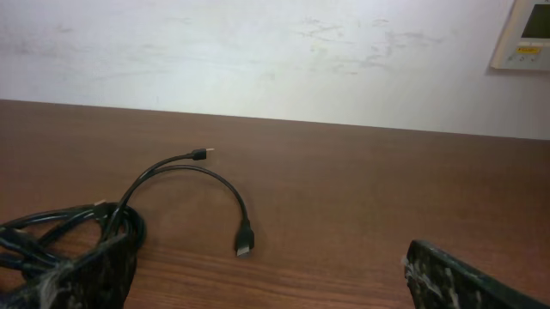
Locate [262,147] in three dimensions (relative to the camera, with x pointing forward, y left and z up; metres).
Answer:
(0.519, 0.019, 0.011)

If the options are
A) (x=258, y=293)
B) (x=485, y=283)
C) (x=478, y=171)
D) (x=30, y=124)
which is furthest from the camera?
(x=30, y=124)

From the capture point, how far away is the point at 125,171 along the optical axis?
0.437 meters

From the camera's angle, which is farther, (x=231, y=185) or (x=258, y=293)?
(x=231, y=185)

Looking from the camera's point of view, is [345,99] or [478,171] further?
[345,99]

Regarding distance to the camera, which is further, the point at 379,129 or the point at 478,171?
the point at 379,129

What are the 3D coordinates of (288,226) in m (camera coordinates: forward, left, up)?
(0.342, -0.019, -0.089)

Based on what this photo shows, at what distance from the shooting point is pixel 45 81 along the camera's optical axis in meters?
0.657

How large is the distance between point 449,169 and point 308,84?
0.998 ft

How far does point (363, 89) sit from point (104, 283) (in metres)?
0.577

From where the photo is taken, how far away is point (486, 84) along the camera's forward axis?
1.778 feet

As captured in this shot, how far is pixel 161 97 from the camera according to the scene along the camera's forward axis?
0.641 meters

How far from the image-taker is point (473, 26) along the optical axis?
1.628ft

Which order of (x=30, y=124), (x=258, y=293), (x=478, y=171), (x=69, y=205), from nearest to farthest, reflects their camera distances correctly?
(x=258, y=293) → (x=69, y=205) → (x=478, y=171) → (x=30, y=124)

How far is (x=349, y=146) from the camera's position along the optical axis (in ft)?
1.746

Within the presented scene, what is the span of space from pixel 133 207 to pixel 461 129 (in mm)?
642

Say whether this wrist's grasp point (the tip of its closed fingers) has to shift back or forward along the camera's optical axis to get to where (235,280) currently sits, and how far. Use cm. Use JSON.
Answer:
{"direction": "forward", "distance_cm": 18.2}

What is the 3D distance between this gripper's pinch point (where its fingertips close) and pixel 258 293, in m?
0.197

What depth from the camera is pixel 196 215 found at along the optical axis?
355mm

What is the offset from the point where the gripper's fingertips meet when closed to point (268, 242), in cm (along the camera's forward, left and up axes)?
(22.5, 0.4, -6.7)

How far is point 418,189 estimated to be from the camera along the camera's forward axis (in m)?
0.416

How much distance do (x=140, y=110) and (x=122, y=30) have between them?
17.5cm

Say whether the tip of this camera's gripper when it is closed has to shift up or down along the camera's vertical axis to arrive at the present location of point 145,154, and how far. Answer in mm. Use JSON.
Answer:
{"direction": "up", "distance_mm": 32}

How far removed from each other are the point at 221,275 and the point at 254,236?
0.201 ft

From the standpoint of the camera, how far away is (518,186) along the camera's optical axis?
0.431 m

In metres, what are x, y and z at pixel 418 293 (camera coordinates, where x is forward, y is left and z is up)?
(0.087, -0.046, -0.044)

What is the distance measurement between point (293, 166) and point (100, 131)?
1.300ft
